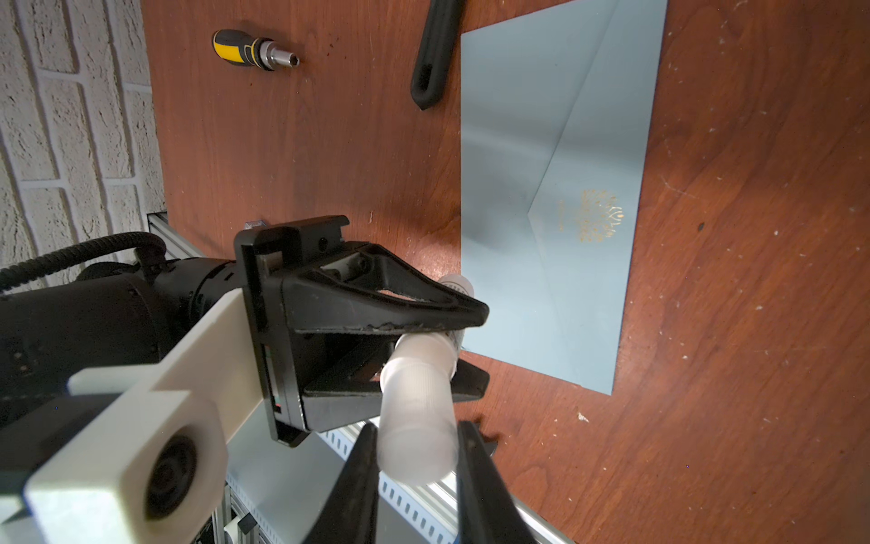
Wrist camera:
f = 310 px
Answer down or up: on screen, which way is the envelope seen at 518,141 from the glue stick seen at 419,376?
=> Up
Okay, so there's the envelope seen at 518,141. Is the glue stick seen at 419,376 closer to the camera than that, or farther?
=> Closer
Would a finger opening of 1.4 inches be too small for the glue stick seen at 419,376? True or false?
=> False
